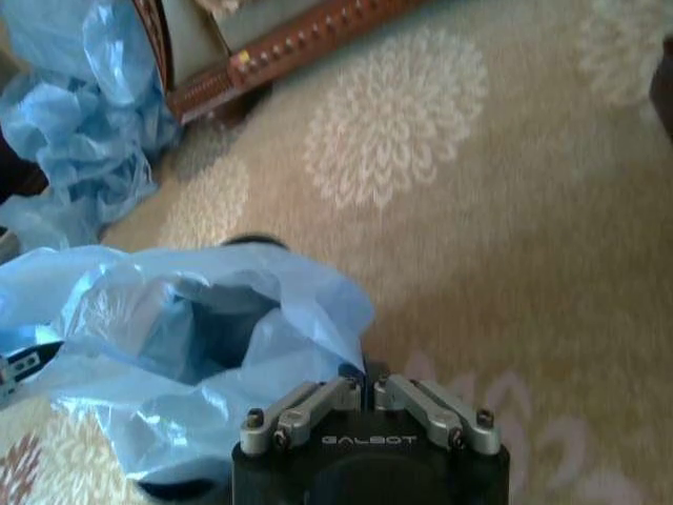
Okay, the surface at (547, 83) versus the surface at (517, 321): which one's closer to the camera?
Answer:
surface at (517, 321)
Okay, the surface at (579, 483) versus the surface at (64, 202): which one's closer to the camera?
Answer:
surface at (579, 483)
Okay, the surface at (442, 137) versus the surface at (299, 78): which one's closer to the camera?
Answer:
surface at (442, 137)
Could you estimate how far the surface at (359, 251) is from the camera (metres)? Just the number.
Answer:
0.664
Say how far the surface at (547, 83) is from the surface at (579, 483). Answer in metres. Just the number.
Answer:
0.520
